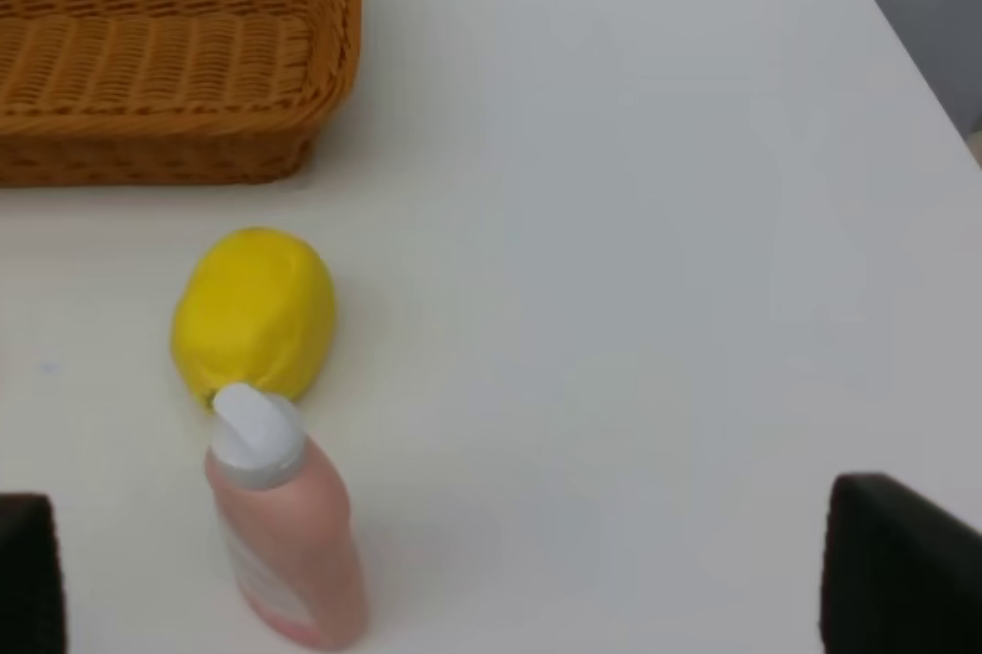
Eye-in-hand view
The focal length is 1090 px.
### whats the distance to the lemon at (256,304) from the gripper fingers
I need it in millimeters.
327 millimeters

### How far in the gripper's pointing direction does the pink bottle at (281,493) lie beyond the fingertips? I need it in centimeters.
18.0 centimeters

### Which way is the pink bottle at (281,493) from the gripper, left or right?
left

